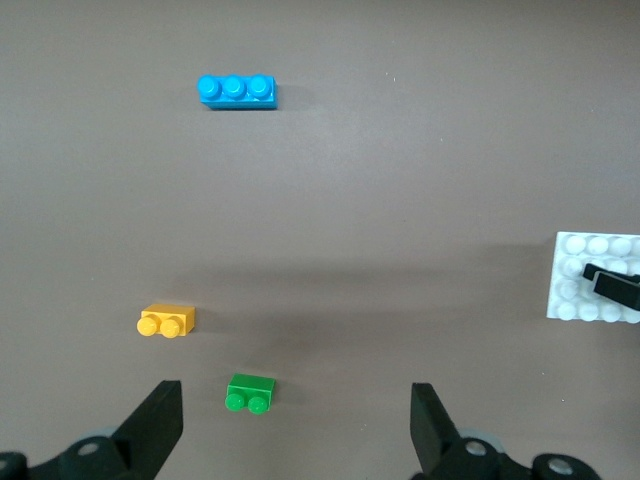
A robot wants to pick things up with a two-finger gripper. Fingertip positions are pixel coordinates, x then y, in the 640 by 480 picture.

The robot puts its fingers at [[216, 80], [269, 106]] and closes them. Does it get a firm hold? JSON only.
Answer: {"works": false, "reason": "too_narrow"}

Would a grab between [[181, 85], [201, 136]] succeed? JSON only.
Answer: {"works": false, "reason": "misses"}

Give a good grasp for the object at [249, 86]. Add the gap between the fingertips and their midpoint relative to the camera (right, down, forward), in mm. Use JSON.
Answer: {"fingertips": [[239, 72], [240, 114]], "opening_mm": 53, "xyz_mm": [-109, -198, 508]}

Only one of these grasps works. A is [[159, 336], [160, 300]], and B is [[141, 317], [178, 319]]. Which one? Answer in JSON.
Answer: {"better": "A", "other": "finger_hits_object"}

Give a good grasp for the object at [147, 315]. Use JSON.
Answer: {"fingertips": [[168, 297], [168, 340]]}

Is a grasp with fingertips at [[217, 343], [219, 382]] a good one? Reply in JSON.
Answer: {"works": false, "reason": "misses"}

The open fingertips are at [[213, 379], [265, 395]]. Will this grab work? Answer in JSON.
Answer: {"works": false, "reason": "finger_hits_object"}

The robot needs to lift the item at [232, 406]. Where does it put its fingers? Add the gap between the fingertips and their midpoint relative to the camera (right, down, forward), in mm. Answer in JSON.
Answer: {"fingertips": [[220, 390], [281, 396]], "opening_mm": 89, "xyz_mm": [-105, 217, 562]}

